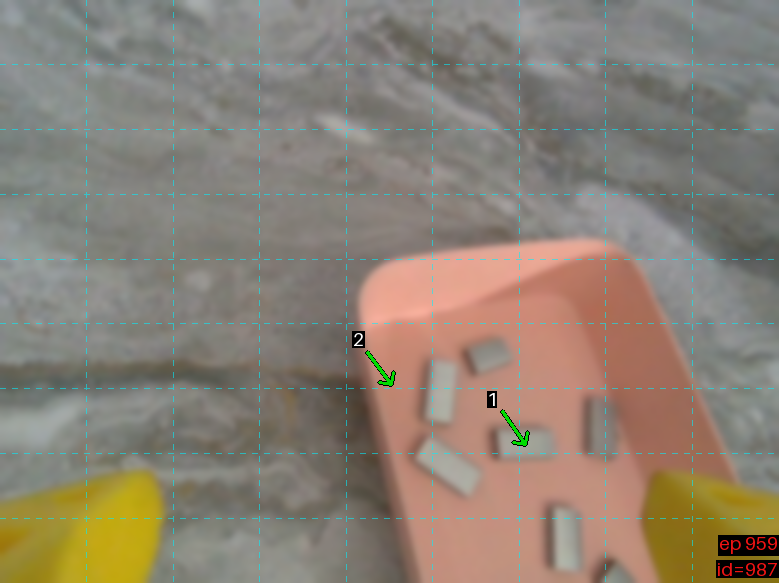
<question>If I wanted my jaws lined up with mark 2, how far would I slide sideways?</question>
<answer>0.4 cm to the left.</answer>
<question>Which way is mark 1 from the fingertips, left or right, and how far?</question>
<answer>5.3 cm to the right.</answer>
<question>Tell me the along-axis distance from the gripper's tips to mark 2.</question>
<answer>About 11.8 cm.</answer>
